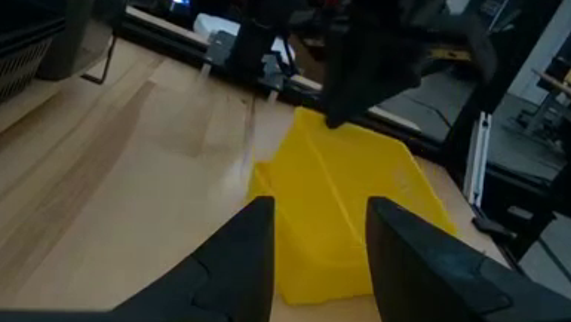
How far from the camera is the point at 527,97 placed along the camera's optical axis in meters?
4.194

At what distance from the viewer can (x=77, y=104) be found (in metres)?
0.472

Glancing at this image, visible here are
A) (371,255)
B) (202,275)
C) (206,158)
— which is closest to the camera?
(202,275)

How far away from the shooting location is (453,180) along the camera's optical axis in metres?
0.744

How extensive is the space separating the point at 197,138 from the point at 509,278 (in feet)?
1.527

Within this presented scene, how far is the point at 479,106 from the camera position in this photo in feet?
2.430

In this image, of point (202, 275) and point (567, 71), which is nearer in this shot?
point (202, 275)

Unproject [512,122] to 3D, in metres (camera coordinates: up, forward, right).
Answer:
(0.336, 4.151, 1.968)

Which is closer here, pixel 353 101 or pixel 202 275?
pixel 202 275

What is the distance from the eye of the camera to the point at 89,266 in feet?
0.995

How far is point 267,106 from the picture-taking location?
69.2 cm

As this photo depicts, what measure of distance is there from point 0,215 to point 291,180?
20.4 centimetres

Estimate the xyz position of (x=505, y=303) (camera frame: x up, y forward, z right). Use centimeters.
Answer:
(-1.8, 6.2, 2.8)

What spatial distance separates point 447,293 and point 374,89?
315mm

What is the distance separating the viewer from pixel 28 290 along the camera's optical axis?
27.0 centimetres

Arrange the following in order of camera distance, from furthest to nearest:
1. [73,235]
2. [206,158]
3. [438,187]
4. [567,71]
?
[567,71] → [438,187] → [206,158] → [73,235]

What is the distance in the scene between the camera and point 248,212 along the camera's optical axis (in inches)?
3.74

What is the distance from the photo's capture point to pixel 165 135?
492 millimetres

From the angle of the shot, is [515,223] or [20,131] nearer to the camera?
[20,131]

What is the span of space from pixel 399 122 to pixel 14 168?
1.985ft

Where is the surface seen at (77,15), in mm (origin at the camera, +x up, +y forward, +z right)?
(116, 377, -166)

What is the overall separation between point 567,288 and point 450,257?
2878 mm
